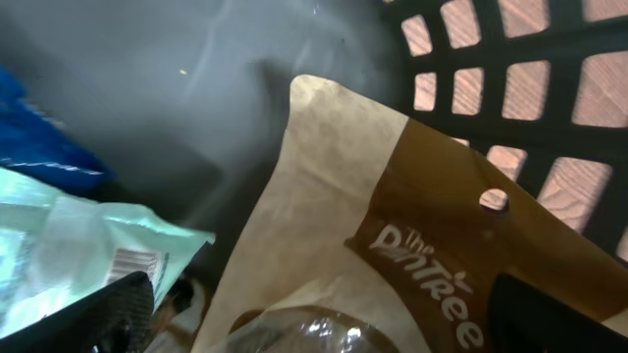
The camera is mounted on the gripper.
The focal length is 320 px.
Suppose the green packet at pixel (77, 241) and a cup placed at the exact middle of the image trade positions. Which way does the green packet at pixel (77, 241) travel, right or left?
right
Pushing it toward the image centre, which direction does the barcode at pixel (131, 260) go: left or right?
right
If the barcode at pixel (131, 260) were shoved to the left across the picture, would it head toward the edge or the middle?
the edge
